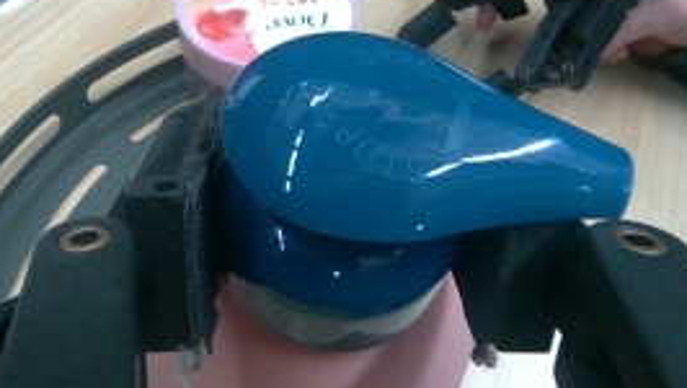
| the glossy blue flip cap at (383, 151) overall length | 5.6 cm. |
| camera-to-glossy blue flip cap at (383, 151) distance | 7.5 cm. |
